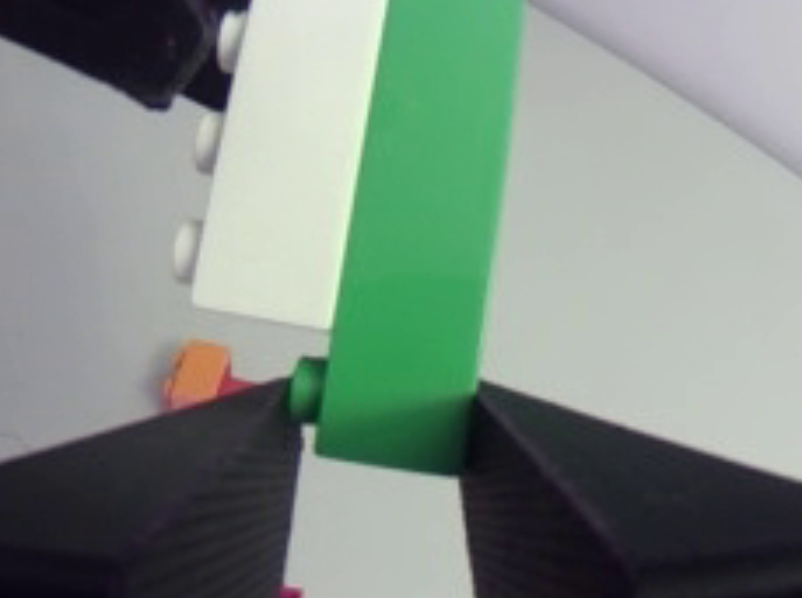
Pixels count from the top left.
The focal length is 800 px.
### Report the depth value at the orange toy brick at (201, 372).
Around 33.1cm.

